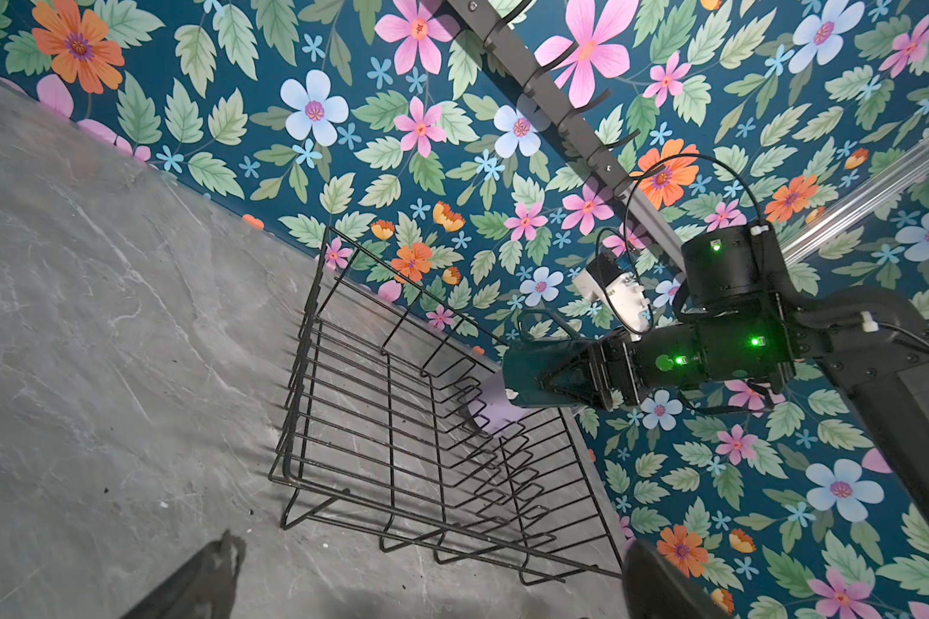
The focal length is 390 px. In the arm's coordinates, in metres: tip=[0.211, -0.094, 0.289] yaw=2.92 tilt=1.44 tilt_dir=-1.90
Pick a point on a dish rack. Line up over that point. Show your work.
Dish rack: at (392, 468)
Spot straight below the gripper: below the picture
Error right in the picture ≈ 0.164 m
Error up in the picture ≈ 0.259 m
Picture right, in the arm's axes = (cos(yaw), sin(yaw)) = (cos(2.92), sin(2.92)) = (-0.976, 0.220)
Picture up, in the arm's axes = (-sin(yaw), cos(yaw)) = (-0.220, -0.976)
Move = error right × picture right + error up × picture up = 0.164 × (-0.976, 0.220) + 0.259 × (-0.220, -0.976) = (-0.217, -0.217) m
New position = tip + move = (0.211, -0.094) + (-0.217, -0.217) = (-0.006, -0.311) m
Distance to move = √((-0.217)² + (-0.217)²) = 0.307 m
Lined up before the move (within 0.02 m)? 0.307 ≥ 0.02, so no
